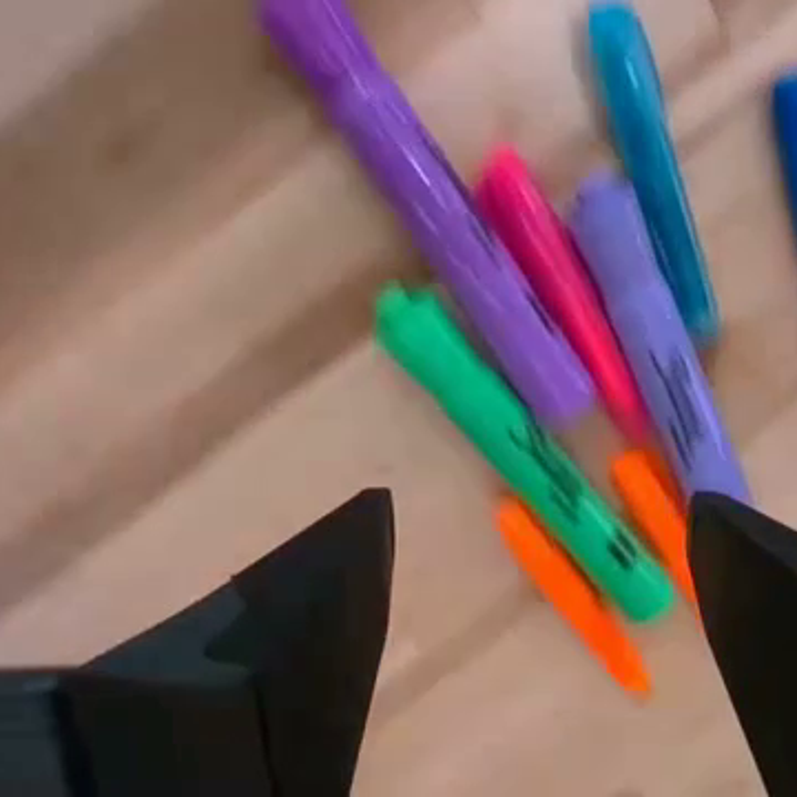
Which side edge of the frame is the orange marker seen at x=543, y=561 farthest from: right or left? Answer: left
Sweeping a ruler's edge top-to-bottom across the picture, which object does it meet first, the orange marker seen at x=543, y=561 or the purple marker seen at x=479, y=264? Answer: the purple marker
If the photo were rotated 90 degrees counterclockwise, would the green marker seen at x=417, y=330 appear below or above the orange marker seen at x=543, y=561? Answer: below
